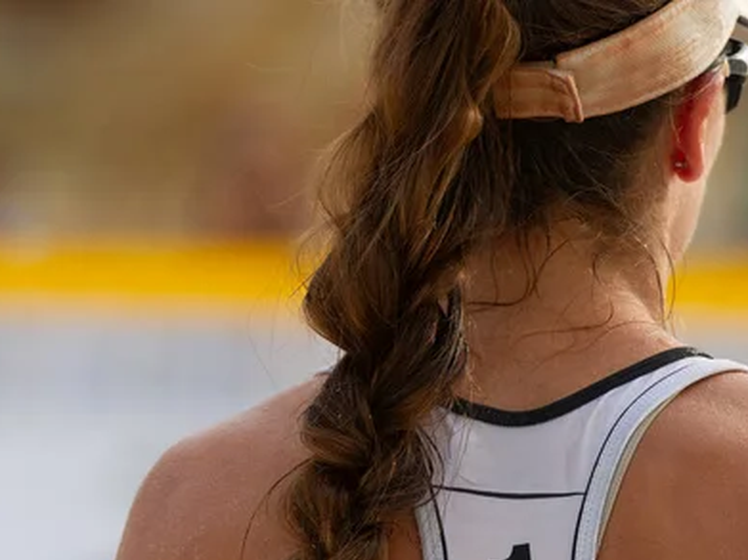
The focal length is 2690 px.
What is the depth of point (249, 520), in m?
1.416
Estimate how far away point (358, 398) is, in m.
1.386
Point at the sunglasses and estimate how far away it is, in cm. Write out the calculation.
Location: (737, 69)
Edge pixels: (731, 111), (741, 43)
Size in pixels = sqrt((741 - 731)**2 + (111 - 43)**2) = 69 px
Real size ~ 3.8 cm
Depth = focal length * real size / size in pixels = 2690 * 3.8 / 69 = 148.1 cm
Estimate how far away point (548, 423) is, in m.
1.382
